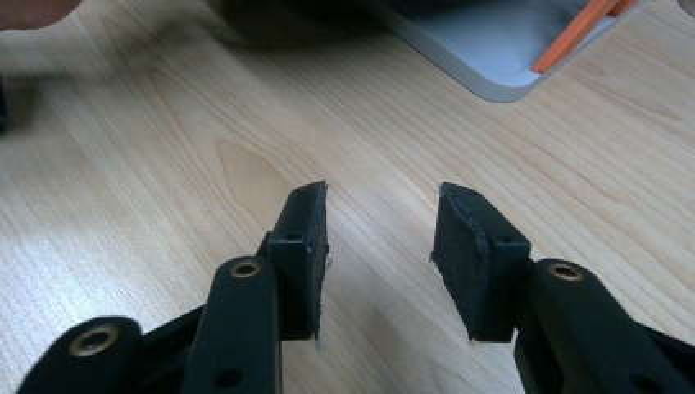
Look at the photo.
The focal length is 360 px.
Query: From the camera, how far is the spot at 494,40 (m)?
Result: Approx. 0.217 m.
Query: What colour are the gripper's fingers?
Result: Black
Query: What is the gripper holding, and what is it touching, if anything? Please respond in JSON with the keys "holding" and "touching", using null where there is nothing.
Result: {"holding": null, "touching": null}
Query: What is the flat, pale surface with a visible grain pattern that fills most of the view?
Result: It is a wooden or wood-effect surface, such as a tabletop.
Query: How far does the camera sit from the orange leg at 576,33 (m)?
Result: Approx. 0.190 m.
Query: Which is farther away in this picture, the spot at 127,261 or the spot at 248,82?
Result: The spot at 248,82.
